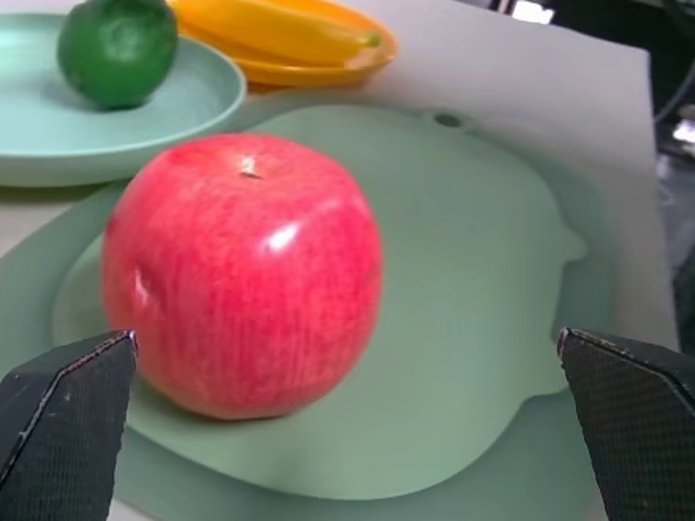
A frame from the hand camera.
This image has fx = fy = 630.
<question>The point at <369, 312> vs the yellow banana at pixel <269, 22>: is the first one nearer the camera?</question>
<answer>yes</answer>
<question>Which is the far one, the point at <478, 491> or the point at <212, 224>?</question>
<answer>the point at <478, 491></answer>
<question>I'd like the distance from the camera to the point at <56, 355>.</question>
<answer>roughly 0.081 meters</answer>
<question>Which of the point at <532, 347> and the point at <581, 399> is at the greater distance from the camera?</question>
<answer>the point at <532, 347></answer>
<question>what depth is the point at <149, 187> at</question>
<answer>roughly 0.152 meters</answer>
